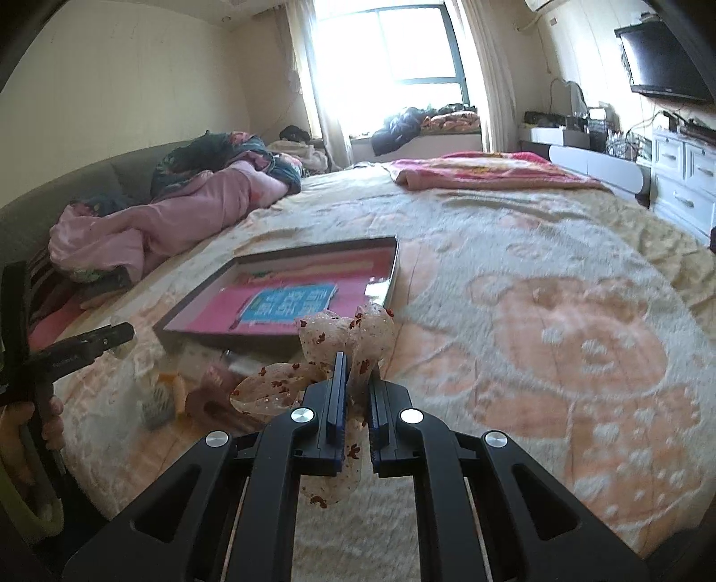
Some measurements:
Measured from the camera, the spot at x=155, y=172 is 95.6 cm away.
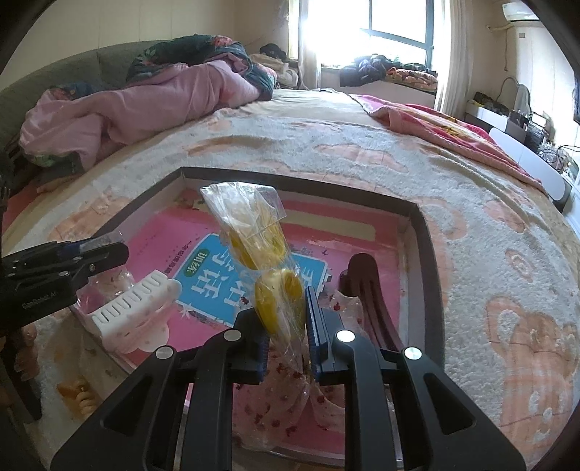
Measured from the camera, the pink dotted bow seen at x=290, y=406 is 7.9 cm away.
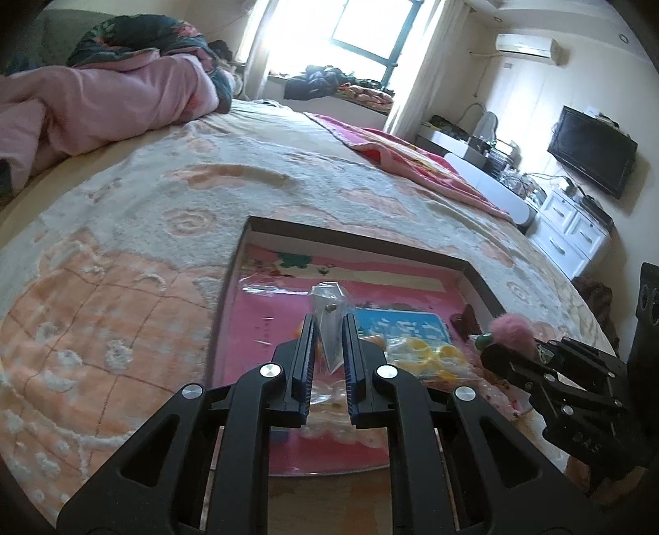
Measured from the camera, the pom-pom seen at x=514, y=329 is 12.2 cm away.
